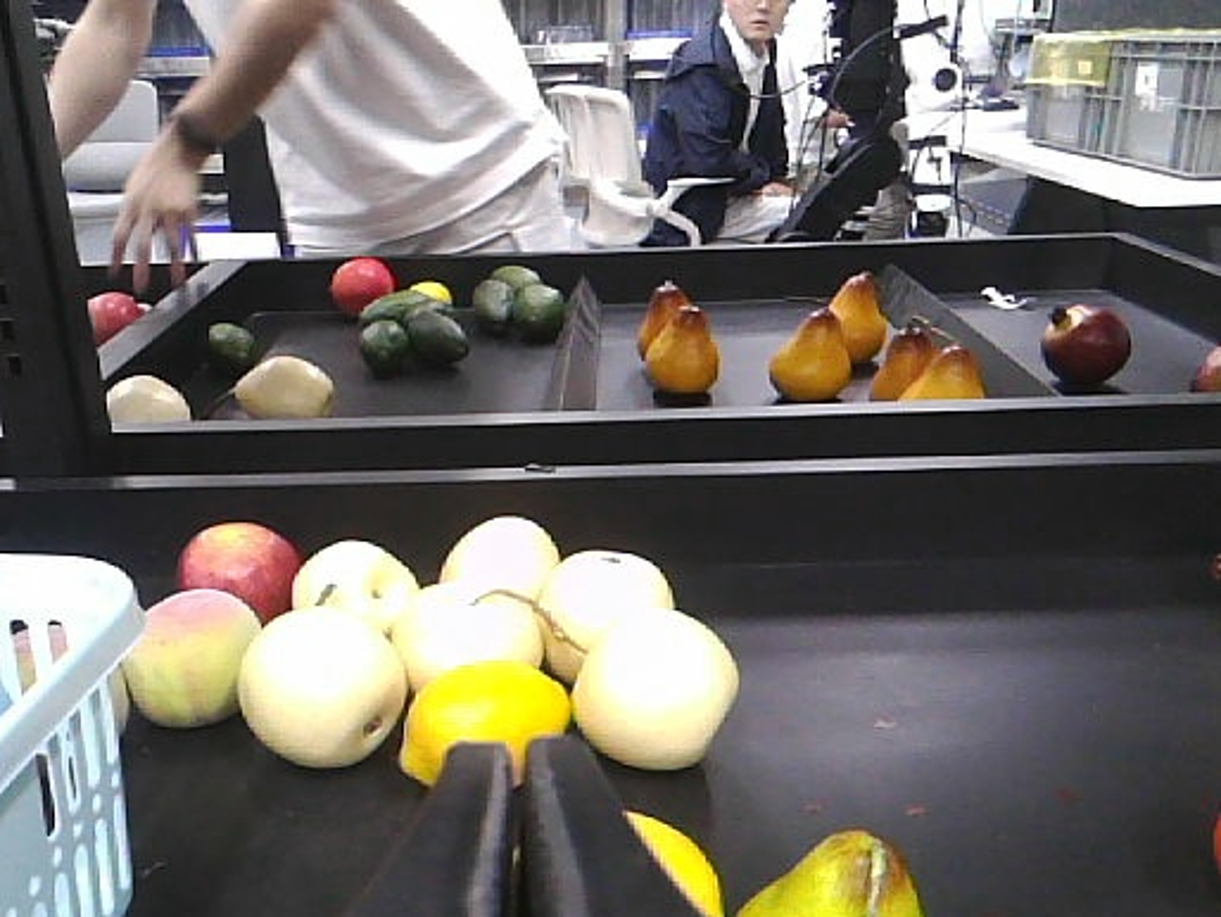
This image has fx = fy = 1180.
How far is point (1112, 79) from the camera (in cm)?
224.6
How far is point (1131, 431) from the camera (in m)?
0.903
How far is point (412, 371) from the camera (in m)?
1.322
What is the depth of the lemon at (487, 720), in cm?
59.0
